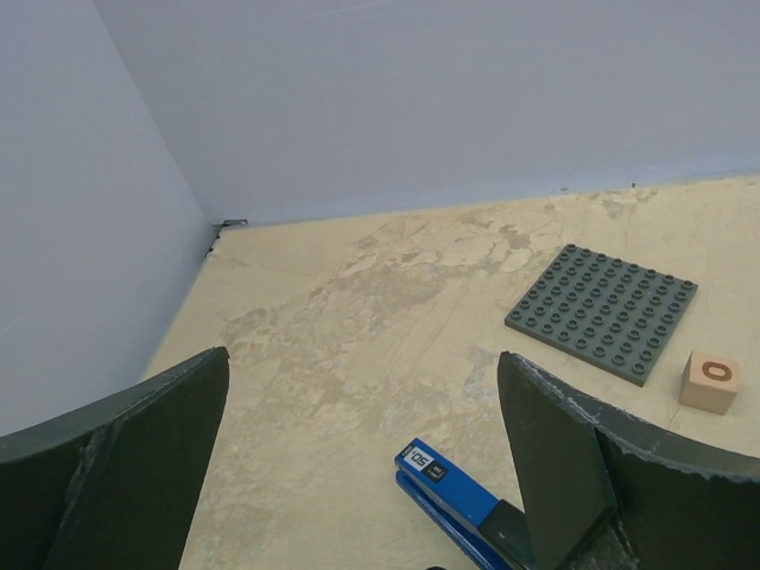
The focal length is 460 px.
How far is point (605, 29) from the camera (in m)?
0.482
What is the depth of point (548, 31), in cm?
48.9
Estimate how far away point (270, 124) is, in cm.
59.2
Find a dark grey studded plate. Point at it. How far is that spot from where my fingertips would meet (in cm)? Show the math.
Where the fingertips would meet: at (361, 365), depth: about 14.8 cm
Dark grey studded plate: at (610, 311), depth: about 42.0 cm
Forward = object depth - fingertip depth = 42.0 - 14.8 = 27.2 cm
Right of the fingertips: about 21.2 cm
Down from the fingertips: about -0.3 cm
Distance = sqrt(forward^2 + right^2 + down^2) = sqrt(27.2^2 + 21.2^2 + (-0.3)^2) = 34.5 cm
